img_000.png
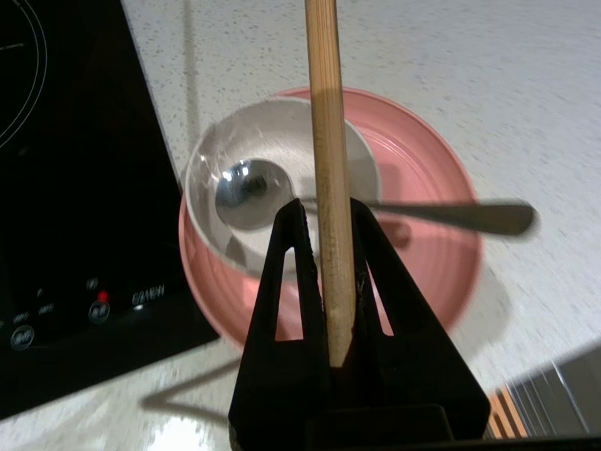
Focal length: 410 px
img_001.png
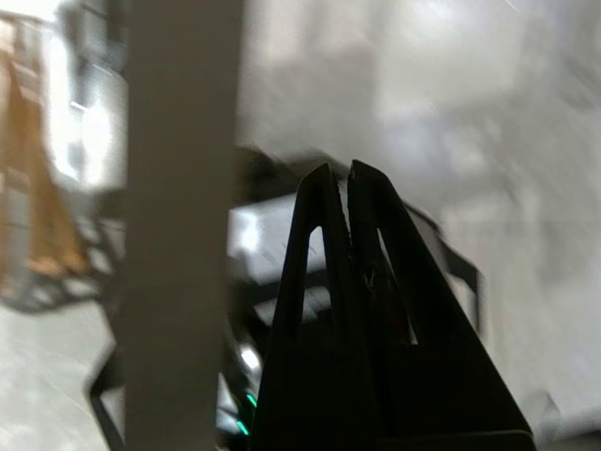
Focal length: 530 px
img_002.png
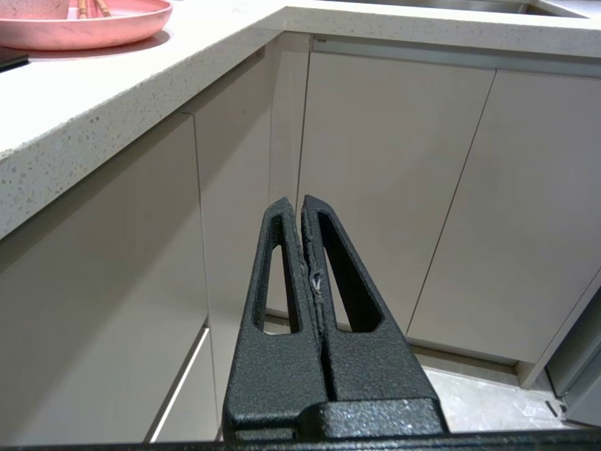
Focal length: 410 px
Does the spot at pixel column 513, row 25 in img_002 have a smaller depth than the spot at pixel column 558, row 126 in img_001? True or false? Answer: True.
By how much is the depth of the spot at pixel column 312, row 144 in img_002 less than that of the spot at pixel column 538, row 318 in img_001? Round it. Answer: 30 cm.
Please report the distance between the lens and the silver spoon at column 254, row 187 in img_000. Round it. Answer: Approximately 27 cm.
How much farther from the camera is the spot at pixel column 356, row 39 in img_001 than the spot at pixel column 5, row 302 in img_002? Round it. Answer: 64 cm.
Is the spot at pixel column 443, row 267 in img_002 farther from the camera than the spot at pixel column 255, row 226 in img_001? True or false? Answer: True.
